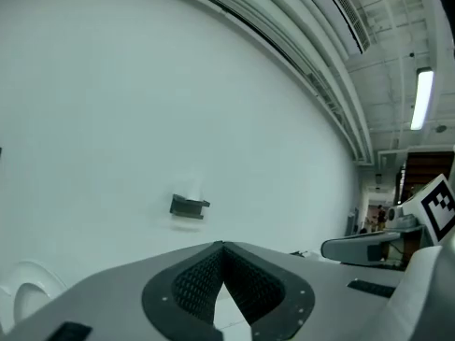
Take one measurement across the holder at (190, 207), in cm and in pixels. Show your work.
Actual size ≈ 17.5 cm
Edge pixels: (171, 204), (203, 211)
Size in the image = √((203 − 171)² + (211 − 204)²) = 33 px
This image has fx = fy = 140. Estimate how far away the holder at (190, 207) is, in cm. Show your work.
Distance = focal length × actual size ÷ size in the image = 140 × 17.5 ÷ 33 = 74.2 cm
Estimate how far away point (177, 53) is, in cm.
66.1
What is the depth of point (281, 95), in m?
1.153
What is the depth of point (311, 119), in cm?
146.8
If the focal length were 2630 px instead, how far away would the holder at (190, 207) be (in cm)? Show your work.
Distance = focal length × actual size ÷ size in the image = 2630 × 17.5 ÷ 33 = 1394.7 cm
